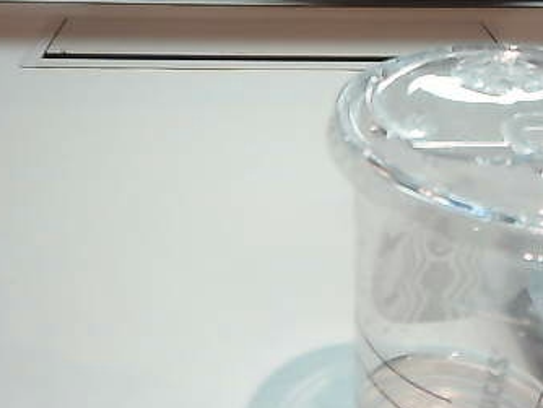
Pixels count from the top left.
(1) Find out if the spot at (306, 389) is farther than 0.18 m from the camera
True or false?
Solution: True
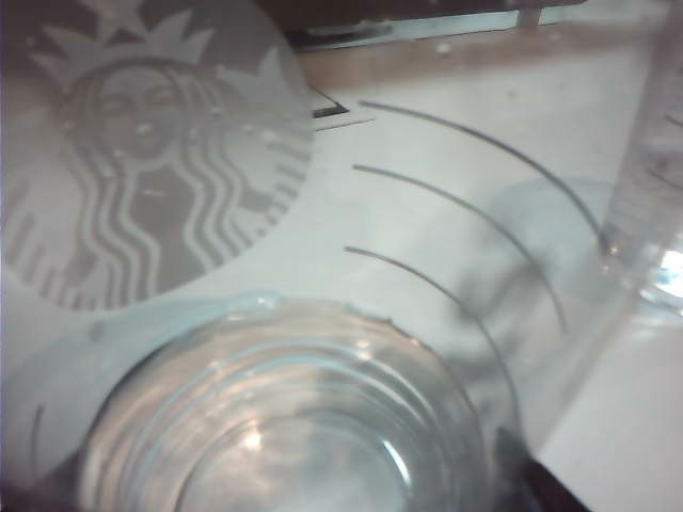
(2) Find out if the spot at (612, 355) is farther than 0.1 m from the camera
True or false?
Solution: True
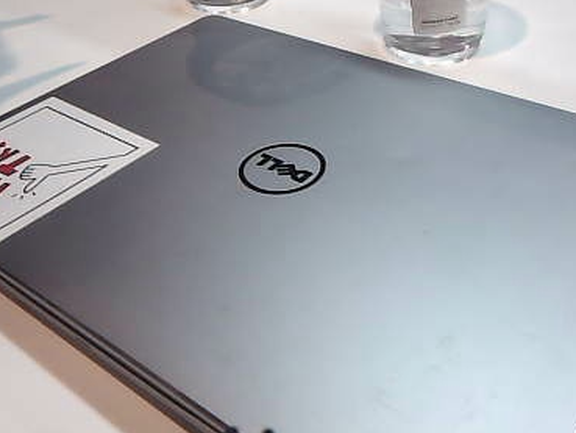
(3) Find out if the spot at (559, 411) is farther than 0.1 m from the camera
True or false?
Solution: True
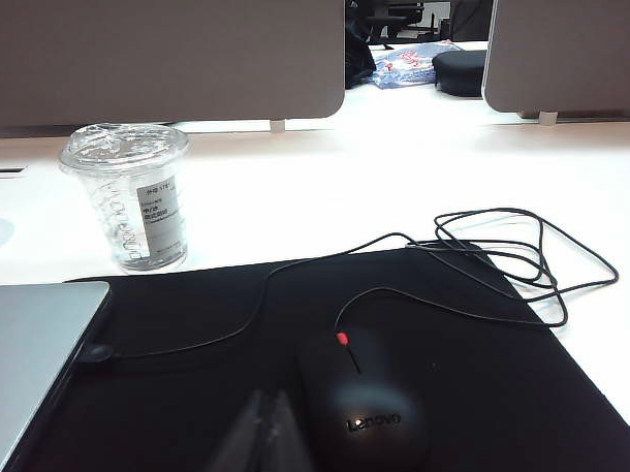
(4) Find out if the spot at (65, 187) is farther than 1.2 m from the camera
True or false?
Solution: False
